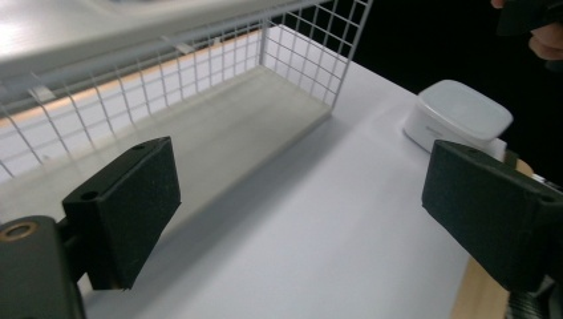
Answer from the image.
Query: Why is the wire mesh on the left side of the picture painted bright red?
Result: The mesh is white, not red.
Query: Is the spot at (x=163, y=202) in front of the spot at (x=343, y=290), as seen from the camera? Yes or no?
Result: yes
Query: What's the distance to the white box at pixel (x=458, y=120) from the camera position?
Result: 391mm
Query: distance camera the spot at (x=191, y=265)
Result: 269mm
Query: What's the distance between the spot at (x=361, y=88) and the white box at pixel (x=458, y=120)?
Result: 181mm
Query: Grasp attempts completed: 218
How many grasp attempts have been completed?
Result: A total of 218 grasp attempts have been completed.
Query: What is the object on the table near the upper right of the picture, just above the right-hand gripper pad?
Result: It is a small white container with rounded corners.
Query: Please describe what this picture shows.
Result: The picture shows two dark gripper fingers above a white tabletop, with a white wire-mesh rack on the left and a small white container on the right.
